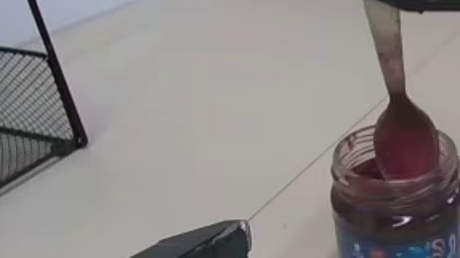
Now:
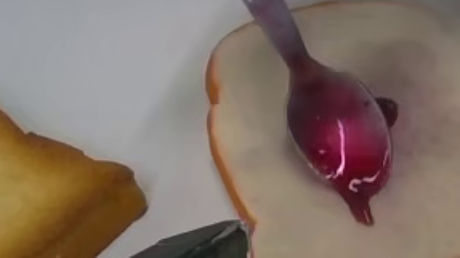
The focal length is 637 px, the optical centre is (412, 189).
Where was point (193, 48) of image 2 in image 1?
out of view
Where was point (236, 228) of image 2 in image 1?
on the gripper
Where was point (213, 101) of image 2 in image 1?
out of view
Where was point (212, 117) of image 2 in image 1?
out of view
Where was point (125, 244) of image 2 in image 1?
out of view
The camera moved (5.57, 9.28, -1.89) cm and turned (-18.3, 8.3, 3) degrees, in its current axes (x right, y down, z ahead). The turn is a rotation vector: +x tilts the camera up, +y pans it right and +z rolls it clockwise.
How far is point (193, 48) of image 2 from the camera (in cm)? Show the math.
Match in image 1: out of view, so can't triangulate
Depth by eye ≈ 25.6 cm
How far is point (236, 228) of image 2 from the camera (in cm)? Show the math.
Match in image 1: it moves with the camera, so can't triangulate
Depth by eye ≈ 10.1 cm
